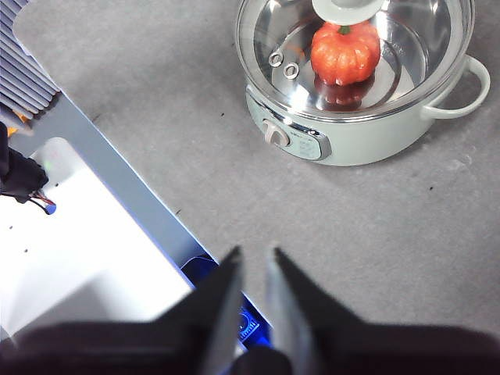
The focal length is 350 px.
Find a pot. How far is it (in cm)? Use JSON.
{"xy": [426, 34], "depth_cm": 41.3}
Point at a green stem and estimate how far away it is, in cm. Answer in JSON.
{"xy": [346, 31], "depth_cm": 40.0}
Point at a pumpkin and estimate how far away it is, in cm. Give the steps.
Location: (344, 51)
Edges: (311, 55), (379, 52)
Span in the image = √((379 − 311)² + (55 − 52)²) = 68 px
True span ≈ 7.8 cm
Depth = focal length × true span / span in the image = 350 × 7.8 / 68 = 40.1 cm
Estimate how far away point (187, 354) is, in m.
0.06
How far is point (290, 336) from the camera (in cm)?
9.2
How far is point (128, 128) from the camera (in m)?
0.55
